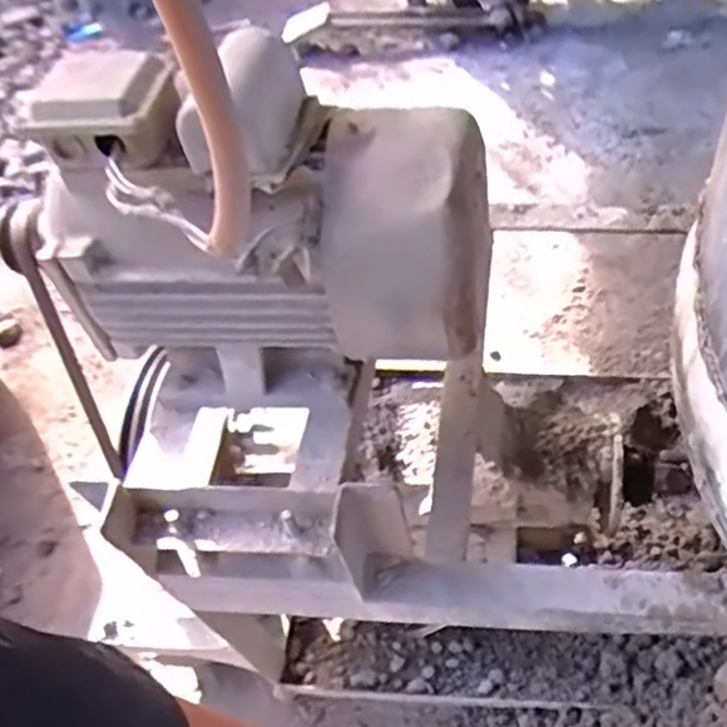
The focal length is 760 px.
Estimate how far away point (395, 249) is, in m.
0.686
